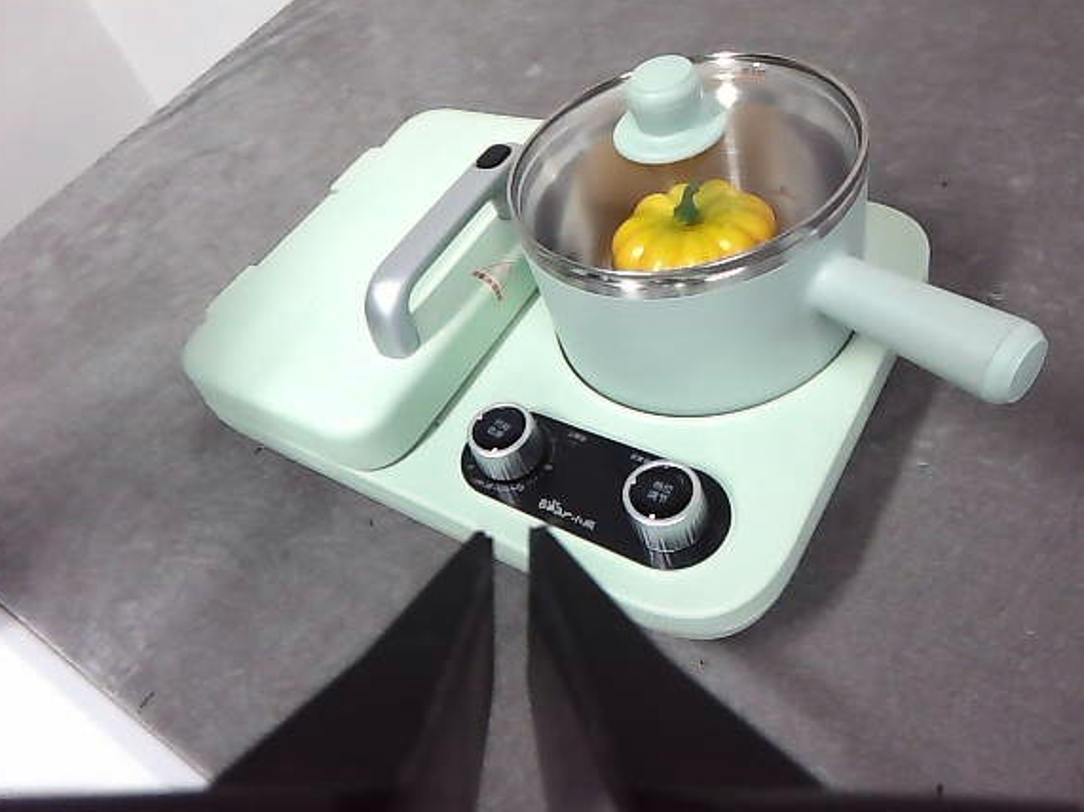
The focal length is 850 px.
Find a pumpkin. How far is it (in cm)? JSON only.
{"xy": [693, 228], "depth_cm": 40.4}
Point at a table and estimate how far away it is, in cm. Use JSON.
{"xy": [112, 414], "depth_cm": 61.3}
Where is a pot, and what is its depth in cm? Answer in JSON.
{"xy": [701, 329], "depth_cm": 35.0}
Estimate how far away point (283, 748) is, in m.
0.071
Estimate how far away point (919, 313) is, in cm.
31.9
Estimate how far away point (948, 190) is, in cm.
51.7
